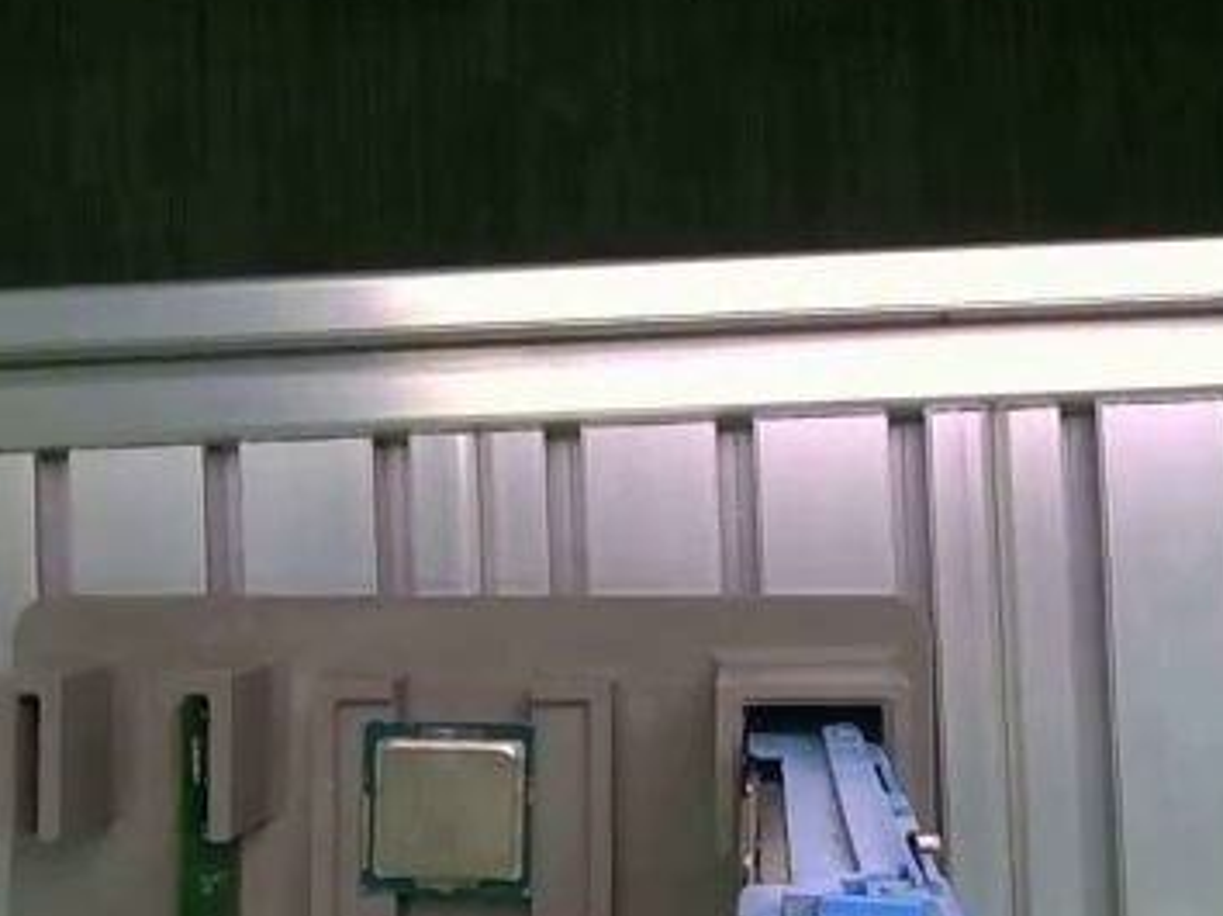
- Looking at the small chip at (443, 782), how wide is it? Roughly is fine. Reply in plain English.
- roughly 34 mm
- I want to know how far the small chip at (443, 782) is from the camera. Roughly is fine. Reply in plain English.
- 293 mm, roughly.
